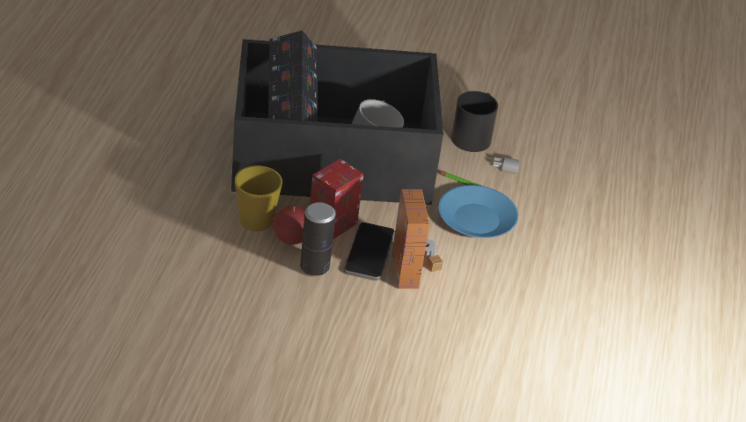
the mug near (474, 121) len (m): 0.12
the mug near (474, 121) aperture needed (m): 0.08
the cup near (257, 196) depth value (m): 2.46
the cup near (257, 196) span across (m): 0.07
